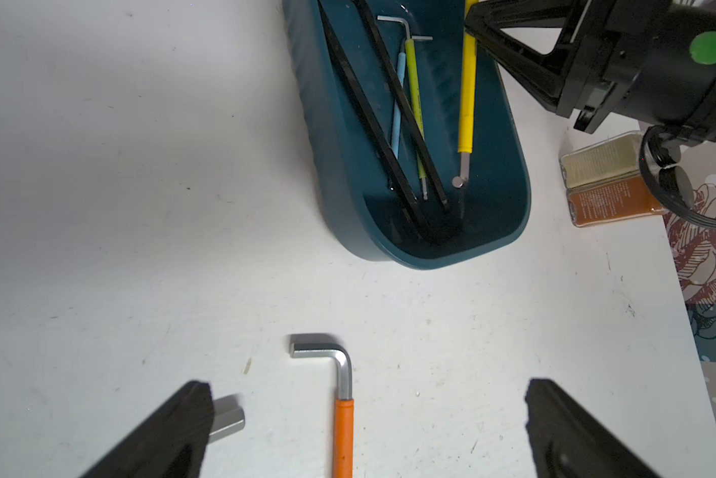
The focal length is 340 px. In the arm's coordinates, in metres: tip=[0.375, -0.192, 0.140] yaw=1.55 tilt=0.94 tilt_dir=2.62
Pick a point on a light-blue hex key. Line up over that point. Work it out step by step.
Light-blue hex key: pixel (401, 71)
Where the gripper would land: (252, 355)
Gap right in the image ~ 0.107 m
Gap up in the image ~ 0.216 m
Image right, in the arm's axes = (cos(yaw), sin(yaw)) = (cos(1.55), sin(1.55)) = (0.021, 1.000)
Image up, in the arm's axes = (-sin(yaw), cos(yaw)) = (-1.000, 0.021)
Move = gap right * image right + gap up * image up = 0.107 * (0.021, 1.000) + 0.216 * (-1.000, 0.021) = (-0.214, 0.112) m
Target = tip + move = (0.375, -0.192) + (-0.214, 0.112) = (0.161, -0.080) m
Distance to move = sqrt((-0.214)**2 + 0.112**2) = 0.242 m
Lined up already (within 0.02 m)? 0.242 >= 0.02, so no
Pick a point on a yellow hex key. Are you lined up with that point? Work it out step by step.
Yellow hex key: pixel (468, 71)
Where the gripper would land: (252, 355)
Gap right in the image ~ 0.103 m
Gap up in the image ~ 0.165 m
Image right, in the arm's axes = (cos(yaw), sin(yaw)) = (cos(1.55), sin(1.55)) = (0.021, 1.000)
Image up, in the arm's axes = (-sin(yaw), cos(yaw)) = (-1.000, 0.021)
Move = gap right * image right + gap up * image up = 0.103 * (0.021, 1.000) + 0.165 * (-1.000, 0.021) = (-0.163, 0.106) m
Target = tip + move = (0.375, -0.192) + (-0.163, 0.106) = (0.212, -0.086) m
Distance to move = sqrt((-0.163)**2 + 0.106**2) = 0.194 m
Lined up (within 0.02 m)? 0.194 >= 0.02, so no
